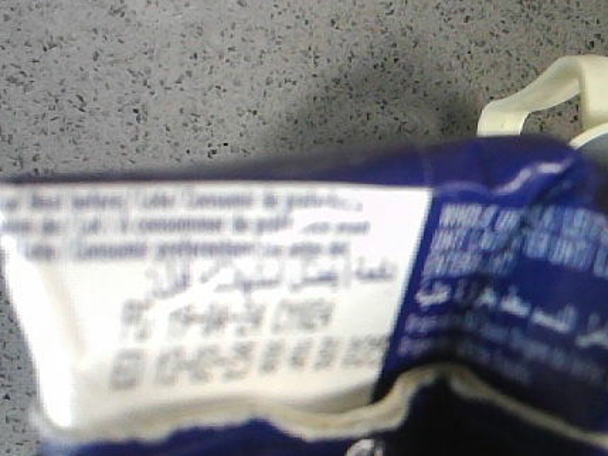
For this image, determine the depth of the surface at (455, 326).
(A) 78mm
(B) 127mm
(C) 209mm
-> (A)
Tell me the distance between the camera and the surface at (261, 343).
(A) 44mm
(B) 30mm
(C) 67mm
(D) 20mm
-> (C)
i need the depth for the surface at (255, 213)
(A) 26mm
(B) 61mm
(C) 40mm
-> (B)
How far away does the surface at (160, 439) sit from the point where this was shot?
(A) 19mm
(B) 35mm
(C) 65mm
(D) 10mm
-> (C)
